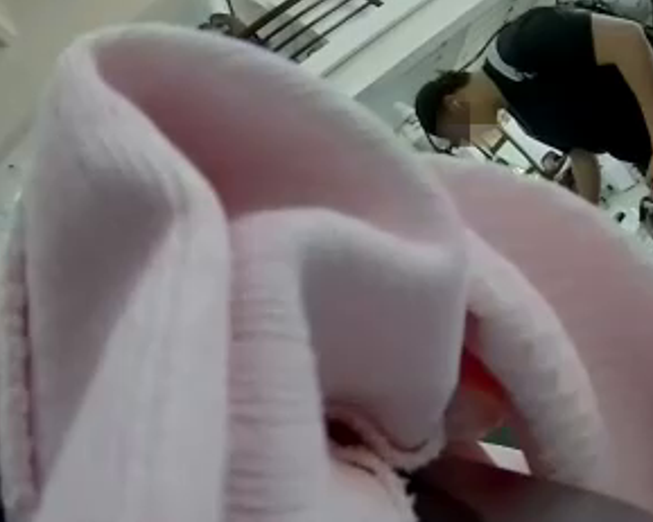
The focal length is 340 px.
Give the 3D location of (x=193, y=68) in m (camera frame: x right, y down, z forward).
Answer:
(-0.029, -0.047, 0.071)

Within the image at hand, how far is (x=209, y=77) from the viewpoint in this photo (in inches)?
2.84

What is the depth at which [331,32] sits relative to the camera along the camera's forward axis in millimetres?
2919

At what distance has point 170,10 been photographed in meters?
3.407

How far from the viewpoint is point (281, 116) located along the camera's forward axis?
0.079 meters

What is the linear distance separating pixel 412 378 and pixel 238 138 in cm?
7.3

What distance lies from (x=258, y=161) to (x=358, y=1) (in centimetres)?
380.8

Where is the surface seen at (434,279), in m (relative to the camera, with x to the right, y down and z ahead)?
(0.025, 0.004, 0.083)

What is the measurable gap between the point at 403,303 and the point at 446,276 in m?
0.013

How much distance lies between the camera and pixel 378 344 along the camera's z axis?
82 millimetres

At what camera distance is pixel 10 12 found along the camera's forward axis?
2.514m

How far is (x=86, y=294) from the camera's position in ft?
0.181

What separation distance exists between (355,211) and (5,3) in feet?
18.165

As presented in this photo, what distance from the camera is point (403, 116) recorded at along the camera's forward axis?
2787mm

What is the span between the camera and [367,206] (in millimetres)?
87

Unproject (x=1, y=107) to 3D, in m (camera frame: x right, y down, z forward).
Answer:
(-4.114, -2.143, 2.904)
